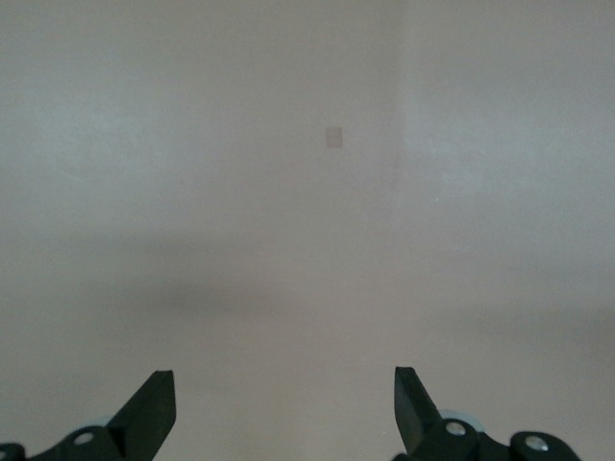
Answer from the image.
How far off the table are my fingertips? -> The drop is 40.0 cm.
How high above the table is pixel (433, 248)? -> It's 0.0 cm up.
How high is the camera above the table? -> It's 55.4 cm up.
